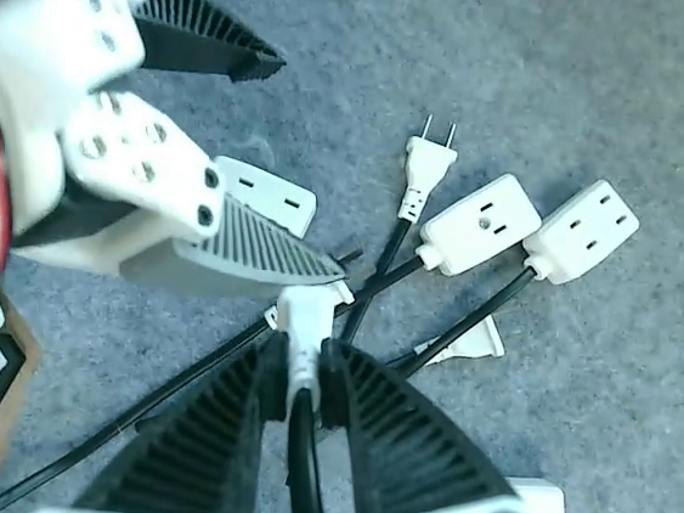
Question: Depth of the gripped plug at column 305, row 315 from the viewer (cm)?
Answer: 14

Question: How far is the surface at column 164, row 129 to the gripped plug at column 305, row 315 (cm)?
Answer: 6

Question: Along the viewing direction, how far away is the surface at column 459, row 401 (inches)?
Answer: 10

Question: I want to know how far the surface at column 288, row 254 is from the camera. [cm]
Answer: 17

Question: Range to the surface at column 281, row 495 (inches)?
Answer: 9

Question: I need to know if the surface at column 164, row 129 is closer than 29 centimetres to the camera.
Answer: Yes

